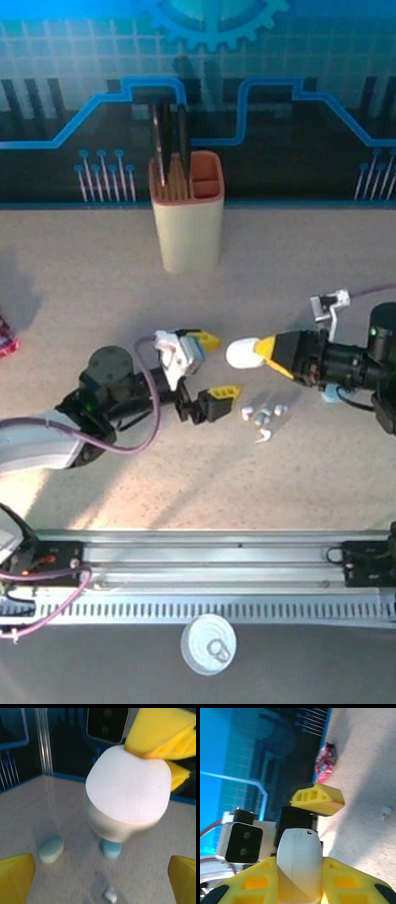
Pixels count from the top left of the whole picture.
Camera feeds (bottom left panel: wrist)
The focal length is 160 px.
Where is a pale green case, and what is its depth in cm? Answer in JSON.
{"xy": [50, 849], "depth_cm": 31.9}
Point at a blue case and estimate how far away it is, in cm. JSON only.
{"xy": [111, 849], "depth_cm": 32.7}
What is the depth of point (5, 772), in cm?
61.8
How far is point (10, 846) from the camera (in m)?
0.356
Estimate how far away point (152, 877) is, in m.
0.300
